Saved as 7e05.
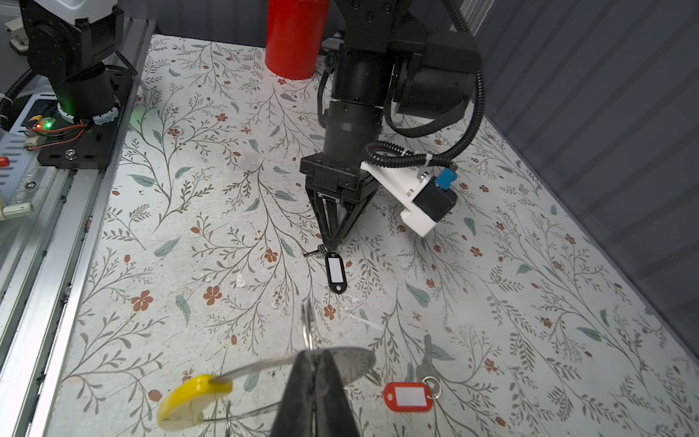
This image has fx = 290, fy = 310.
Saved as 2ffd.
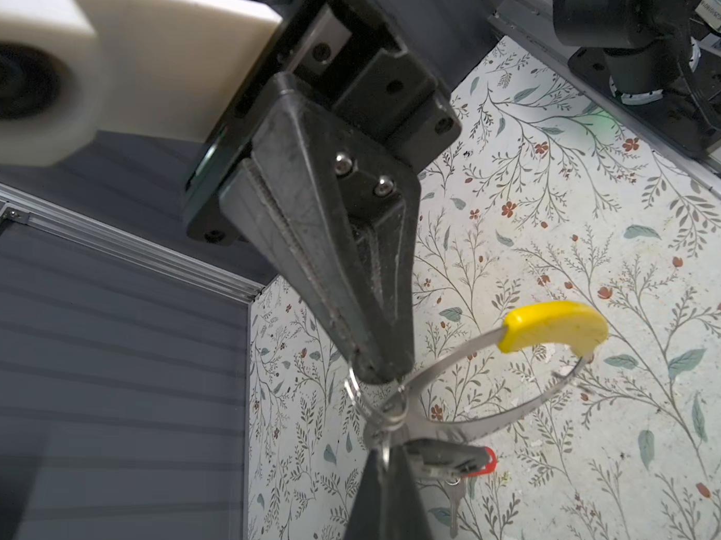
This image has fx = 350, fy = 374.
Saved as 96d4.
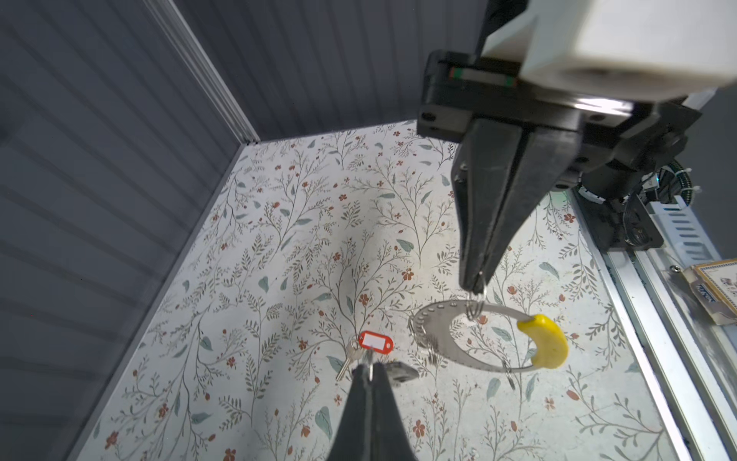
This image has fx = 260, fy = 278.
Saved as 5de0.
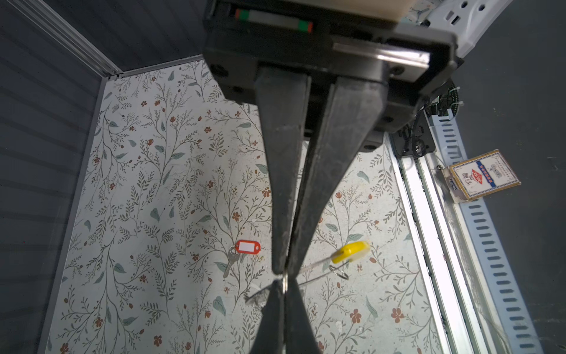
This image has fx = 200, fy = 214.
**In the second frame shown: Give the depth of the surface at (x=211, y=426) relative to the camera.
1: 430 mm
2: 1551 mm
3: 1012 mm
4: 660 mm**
4

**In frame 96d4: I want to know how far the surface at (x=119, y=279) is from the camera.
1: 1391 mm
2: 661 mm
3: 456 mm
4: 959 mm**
3

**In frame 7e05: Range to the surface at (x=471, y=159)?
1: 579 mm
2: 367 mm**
1

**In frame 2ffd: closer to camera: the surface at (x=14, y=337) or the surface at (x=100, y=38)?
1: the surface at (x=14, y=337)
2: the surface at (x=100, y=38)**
2

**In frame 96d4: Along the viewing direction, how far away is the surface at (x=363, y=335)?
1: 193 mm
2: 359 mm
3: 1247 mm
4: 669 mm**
2

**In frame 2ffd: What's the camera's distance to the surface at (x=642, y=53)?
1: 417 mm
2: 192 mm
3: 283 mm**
3

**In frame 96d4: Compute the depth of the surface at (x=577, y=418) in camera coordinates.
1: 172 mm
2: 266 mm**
2

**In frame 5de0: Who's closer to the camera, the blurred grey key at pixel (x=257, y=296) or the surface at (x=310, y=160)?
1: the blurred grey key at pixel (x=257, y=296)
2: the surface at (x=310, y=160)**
2

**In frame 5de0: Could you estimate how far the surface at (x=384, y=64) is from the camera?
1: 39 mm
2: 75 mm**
2

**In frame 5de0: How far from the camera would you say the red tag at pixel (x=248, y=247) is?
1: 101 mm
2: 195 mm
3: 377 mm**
3

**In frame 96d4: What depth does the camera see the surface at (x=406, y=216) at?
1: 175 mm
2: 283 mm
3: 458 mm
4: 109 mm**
3

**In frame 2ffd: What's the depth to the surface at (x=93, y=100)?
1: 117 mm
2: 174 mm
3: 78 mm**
3

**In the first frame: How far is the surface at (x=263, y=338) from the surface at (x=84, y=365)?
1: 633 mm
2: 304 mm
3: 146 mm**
3

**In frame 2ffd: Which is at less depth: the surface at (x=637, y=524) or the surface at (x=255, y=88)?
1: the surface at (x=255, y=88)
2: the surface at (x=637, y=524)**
1

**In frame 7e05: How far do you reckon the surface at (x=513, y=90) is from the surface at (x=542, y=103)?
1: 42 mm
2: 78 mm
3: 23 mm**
2

